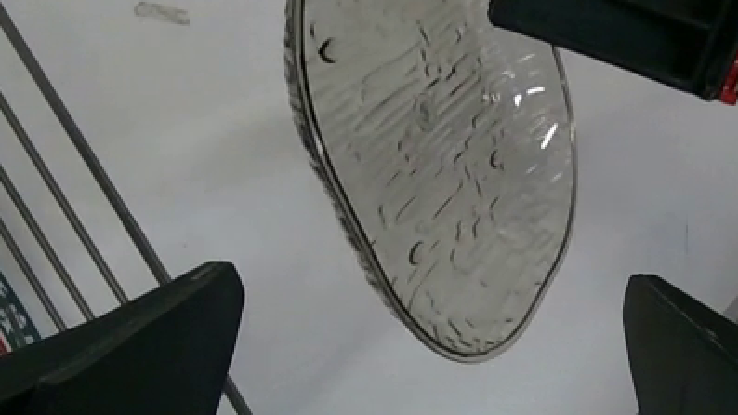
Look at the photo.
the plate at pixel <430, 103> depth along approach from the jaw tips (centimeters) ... 9
